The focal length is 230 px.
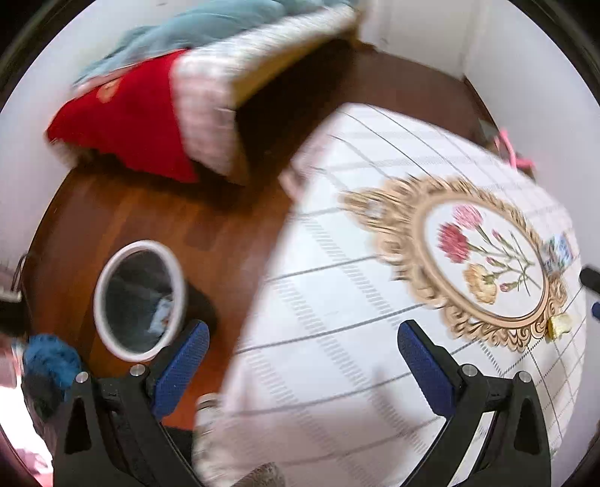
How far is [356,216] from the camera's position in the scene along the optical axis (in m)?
0.219

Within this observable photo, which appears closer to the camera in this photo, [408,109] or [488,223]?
[488,223]

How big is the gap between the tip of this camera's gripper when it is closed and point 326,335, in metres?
0.058

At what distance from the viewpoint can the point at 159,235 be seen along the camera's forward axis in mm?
713

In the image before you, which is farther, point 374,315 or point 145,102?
point 145,102

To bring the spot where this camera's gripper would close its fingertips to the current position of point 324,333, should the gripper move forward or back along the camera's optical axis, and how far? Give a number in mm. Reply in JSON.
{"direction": "forward", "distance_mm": 46}

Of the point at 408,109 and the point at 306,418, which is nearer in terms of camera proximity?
the point at 306,418

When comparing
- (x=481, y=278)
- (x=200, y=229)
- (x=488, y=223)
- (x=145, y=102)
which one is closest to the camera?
(x=481, y=278)

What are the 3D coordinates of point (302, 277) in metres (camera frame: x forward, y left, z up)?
(0.196, 0.000, -0.020)

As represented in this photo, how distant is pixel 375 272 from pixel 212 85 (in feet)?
1.654

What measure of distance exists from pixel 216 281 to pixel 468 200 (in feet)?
2.109

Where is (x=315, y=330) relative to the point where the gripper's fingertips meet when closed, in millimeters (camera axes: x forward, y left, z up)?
(47, -11, -26)

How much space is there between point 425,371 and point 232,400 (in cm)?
15.6

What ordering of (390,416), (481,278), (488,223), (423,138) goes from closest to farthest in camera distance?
(390,416)
(481,278)
(488,223)
(423,138)

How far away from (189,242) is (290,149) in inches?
20.64

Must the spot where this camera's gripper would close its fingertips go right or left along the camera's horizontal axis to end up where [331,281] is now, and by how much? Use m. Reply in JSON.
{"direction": "right", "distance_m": 0.025}

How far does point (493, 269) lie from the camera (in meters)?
0.191

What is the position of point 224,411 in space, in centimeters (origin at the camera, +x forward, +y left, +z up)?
(15.5, 6.6, -13.4)

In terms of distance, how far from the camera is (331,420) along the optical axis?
147 millimetres

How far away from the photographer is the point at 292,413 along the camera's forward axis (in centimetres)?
15.1

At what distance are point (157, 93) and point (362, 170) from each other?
58.7cm

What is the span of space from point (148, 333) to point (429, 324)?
604 millimetres

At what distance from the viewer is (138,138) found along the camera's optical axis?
0.558 m

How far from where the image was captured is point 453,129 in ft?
3.180

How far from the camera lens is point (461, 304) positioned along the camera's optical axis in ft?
0.588

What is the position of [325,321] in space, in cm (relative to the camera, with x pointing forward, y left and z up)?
(18.0, -1.9, -5.4)

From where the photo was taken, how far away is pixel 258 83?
55.5 centimetres
